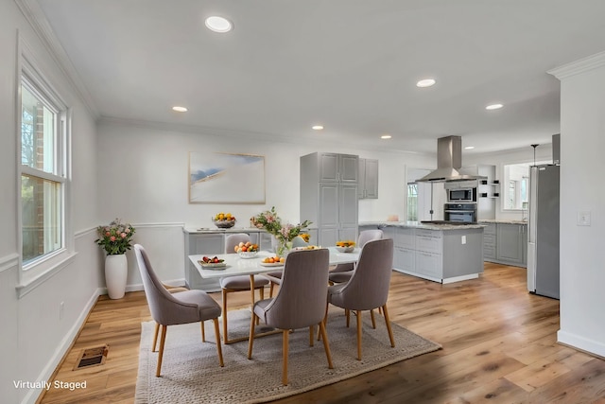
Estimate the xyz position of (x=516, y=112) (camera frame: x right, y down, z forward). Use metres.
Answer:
(2.72, -1.14, 4.01)

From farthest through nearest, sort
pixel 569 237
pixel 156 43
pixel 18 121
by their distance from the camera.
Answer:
pixel 569 237
pixel 156 43
pixel 18 121

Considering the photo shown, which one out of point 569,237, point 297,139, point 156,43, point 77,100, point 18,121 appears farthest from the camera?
point 297,139

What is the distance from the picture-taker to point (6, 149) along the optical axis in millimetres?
1668

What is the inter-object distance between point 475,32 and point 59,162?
140 inches

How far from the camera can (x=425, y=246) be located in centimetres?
518

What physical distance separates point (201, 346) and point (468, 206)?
6.05 m

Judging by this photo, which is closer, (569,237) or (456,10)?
(456,10)

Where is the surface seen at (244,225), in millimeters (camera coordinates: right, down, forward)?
(-964, 392, 5230)

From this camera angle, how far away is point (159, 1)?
1834 millimetres

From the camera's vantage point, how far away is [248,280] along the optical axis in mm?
3166

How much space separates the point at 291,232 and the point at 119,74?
2.13m

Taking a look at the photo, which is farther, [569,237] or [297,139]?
[297,139]

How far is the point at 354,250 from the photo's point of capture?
3416mm

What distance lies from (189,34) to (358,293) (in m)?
2.29

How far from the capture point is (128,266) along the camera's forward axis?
4.51m

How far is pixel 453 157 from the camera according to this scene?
543cm

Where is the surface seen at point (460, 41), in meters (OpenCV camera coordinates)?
(1.14, -1.16, 2.27)

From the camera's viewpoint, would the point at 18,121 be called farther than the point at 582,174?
No

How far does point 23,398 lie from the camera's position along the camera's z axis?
1790mm

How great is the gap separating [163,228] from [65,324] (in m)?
2.16

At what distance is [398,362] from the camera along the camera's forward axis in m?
2.47

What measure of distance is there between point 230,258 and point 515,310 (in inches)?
130
